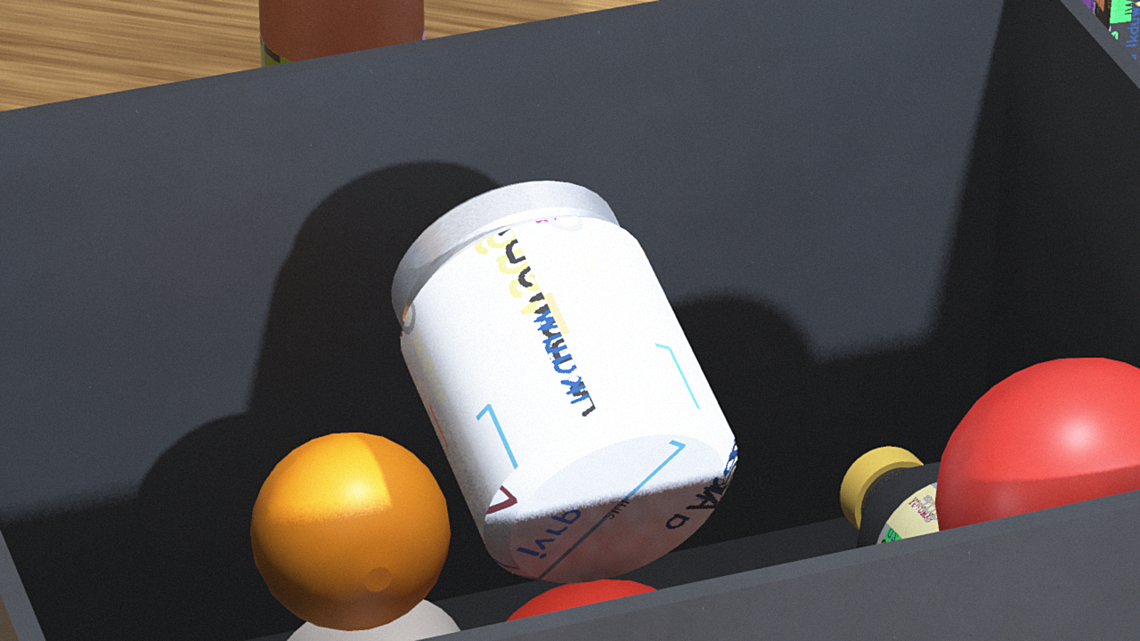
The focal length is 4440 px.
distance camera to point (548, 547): 131cm
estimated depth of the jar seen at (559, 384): 129cm
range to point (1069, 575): 120cm
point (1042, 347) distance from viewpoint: 149cm
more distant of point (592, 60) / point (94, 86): Point (94, 86)
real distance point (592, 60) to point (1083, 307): 18cm
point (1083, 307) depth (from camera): 145cm
